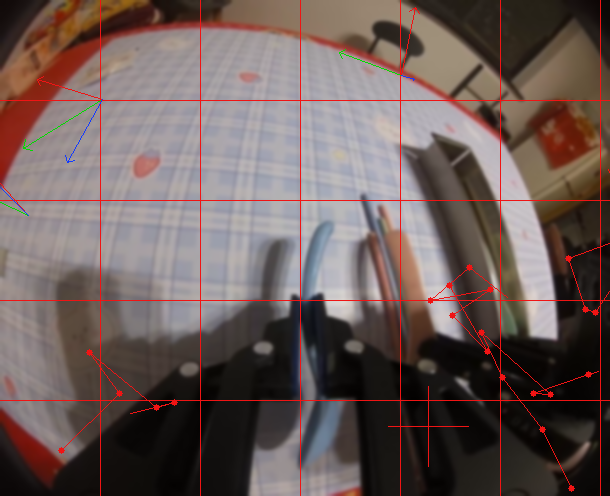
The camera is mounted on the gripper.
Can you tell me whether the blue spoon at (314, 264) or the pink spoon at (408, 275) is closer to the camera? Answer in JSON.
{"result": "blue spoon"}
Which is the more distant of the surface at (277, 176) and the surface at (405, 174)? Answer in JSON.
{"result": "surface at (405, 174)"}
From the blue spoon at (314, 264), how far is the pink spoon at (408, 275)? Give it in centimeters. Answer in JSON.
{"result_cm": 6.9}
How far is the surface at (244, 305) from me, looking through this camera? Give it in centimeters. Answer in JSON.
{"result_cm": 14.4}
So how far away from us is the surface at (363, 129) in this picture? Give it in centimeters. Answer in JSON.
{"result_cm": 24.1}
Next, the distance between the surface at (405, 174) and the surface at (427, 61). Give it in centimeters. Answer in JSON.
{"result_cm": 126.6}
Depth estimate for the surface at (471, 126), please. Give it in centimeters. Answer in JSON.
{"result_cm": 40.2}
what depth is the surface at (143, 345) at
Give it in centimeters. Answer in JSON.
{"result_cm": 11.3}
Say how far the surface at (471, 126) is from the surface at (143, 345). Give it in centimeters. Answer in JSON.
{"result_cm": 67.0}
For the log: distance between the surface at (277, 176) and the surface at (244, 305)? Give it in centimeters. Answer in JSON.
{"result_cm": 10.3}
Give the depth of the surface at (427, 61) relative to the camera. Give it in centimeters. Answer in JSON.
{"result_cm": 86.8}
